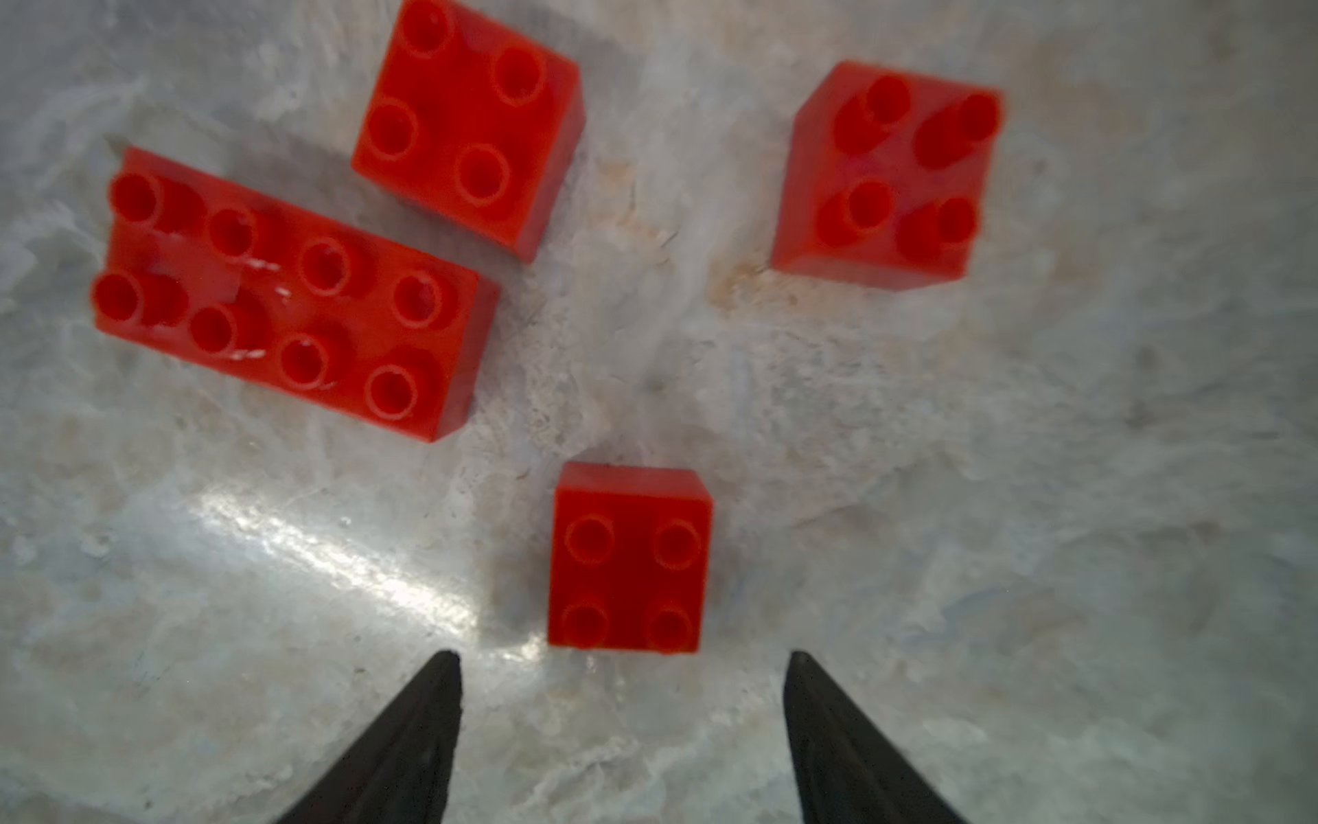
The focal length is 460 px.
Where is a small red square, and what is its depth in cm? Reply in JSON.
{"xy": [630, 557], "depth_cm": 9.1}
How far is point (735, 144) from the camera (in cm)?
10.3
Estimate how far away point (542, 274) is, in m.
0.105
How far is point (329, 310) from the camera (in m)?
0.088
